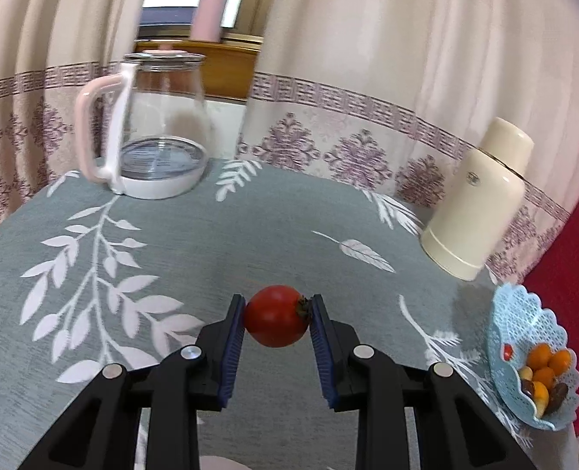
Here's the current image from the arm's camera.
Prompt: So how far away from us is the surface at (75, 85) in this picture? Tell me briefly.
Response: Roughly 33.0 cm.

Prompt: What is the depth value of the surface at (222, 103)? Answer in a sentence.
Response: It's 47.7 cm away.

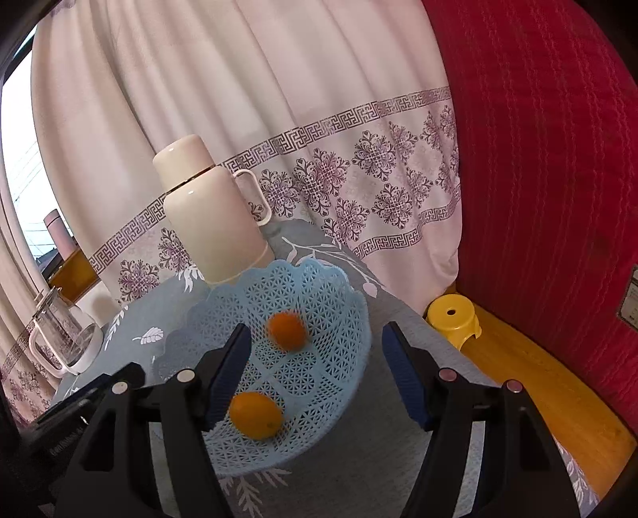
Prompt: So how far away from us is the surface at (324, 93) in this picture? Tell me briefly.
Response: Roughly 53.3 cm.

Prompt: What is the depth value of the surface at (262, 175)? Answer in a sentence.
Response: It's 58.3 cm away.

